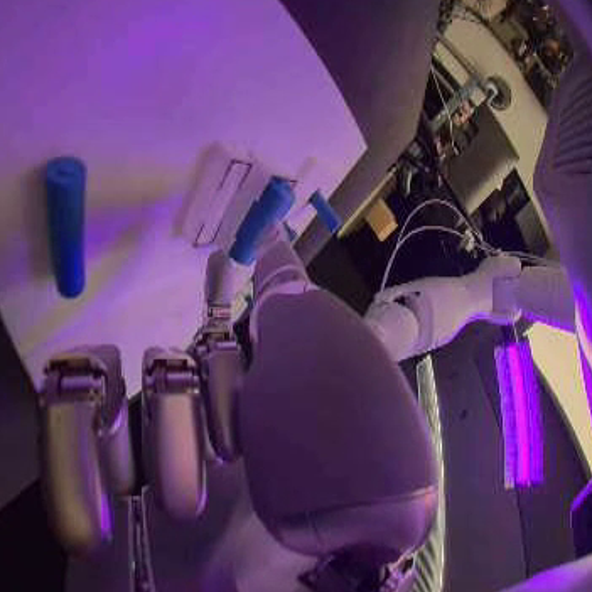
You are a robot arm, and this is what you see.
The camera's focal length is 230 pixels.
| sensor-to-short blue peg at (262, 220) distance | 15.3 centimetres |
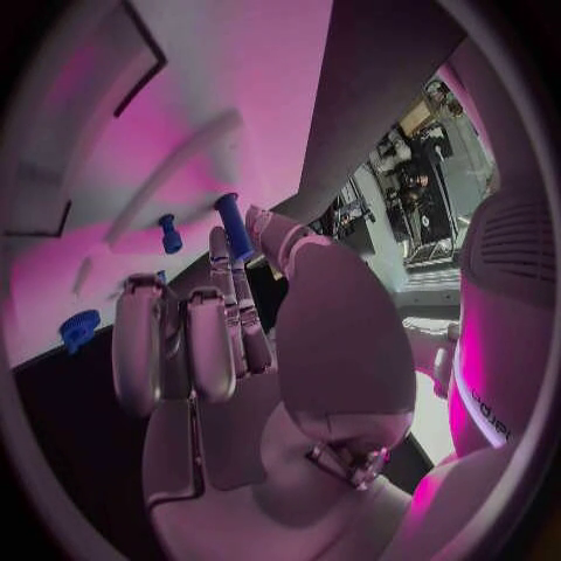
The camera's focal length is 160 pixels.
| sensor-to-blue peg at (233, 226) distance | 11.6 centimetres |
